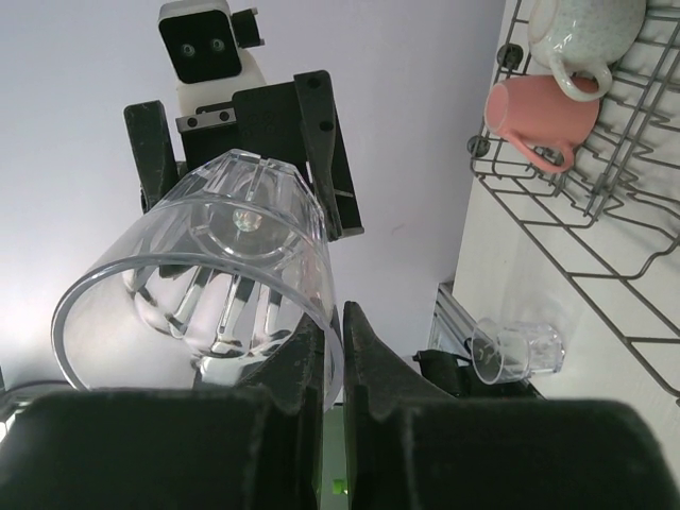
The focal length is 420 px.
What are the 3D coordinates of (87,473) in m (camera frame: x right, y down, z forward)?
(-0.019, 0.016, 0.030)

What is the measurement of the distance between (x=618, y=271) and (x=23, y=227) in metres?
0.965

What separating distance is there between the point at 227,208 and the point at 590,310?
0.480 metres

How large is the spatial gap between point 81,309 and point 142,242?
35 mm

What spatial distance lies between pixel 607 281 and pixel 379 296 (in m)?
0.524

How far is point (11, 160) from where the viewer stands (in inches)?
29.03

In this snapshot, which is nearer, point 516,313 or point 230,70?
point 230,70

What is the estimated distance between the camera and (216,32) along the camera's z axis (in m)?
0.246

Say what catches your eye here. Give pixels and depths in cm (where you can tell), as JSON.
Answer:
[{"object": "pink mug", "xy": [537, 116], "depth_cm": 46.5}, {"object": "clear glass tumbler", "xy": [201, 266]}]

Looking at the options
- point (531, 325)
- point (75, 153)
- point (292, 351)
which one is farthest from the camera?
point (75, 153)

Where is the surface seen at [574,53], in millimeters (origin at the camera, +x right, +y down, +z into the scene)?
(237, -206, 422)

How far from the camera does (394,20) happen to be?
741mm

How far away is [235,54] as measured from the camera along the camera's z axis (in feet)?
0.846

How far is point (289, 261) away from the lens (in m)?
0.120

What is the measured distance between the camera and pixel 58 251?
2.631ft

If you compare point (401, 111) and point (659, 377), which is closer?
point (659, 377)

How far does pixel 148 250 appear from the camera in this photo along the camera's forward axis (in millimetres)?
109

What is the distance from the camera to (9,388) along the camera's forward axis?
88.7 cm
